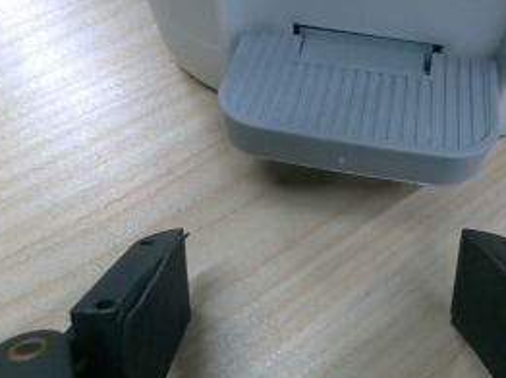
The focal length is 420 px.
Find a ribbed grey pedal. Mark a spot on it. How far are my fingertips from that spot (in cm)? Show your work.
Where the fingertips would meet: pixel (323, 255), depth ≈ 11.4 cm
Ribbed grey pedal: pixel (346, 103), depth ≈ 10.4 cm
Ahead = object depth - fingertip depth = 10.4 - 11.4 = -1.0 cm
Right of the fingertips ≈ 0.5 cm
Down from the fingertips ≈ -3.9 cm
Straight-line distance = √(ahead² + right² + down²) = √((-1.0)² + 0.5² + (-3.9)²) = 4.1 cm
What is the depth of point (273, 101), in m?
0.10
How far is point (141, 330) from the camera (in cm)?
7.0
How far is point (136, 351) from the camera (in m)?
0.07
